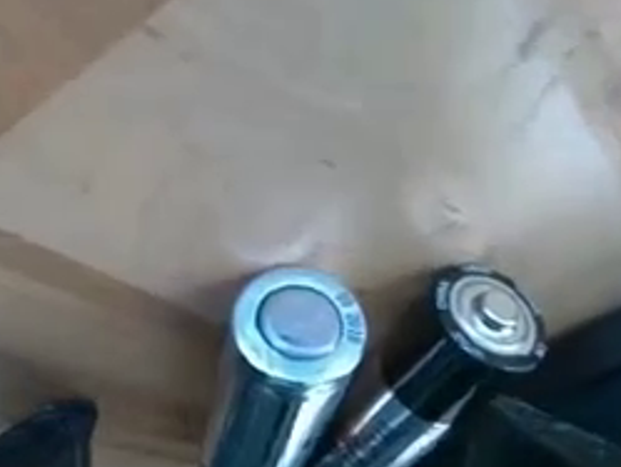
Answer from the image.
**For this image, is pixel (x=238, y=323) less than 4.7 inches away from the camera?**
Yes

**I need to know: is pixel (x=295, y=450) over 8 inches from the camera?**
No

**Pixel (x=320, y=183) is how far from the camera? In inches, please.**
About 3.1 inches

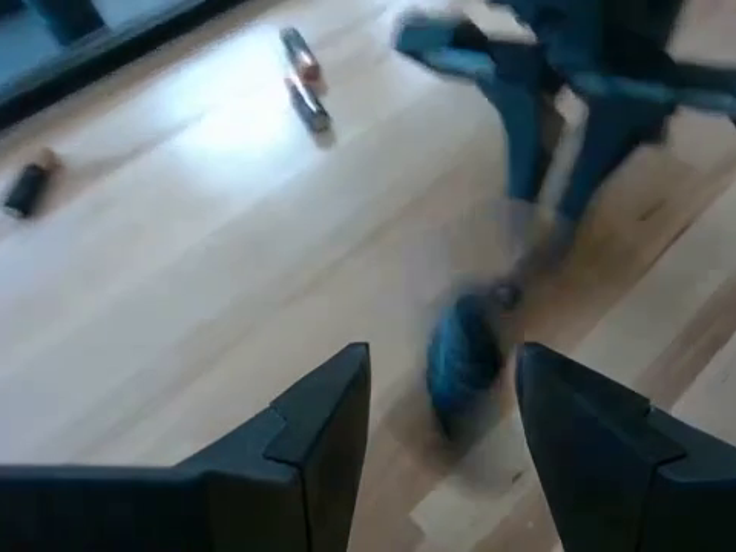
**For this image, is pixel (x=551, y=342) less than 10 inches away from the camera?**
Yes

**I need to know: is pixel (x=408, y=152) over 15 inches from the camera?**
No

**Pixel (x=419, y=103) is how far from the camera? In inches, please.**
About 12.3 inches

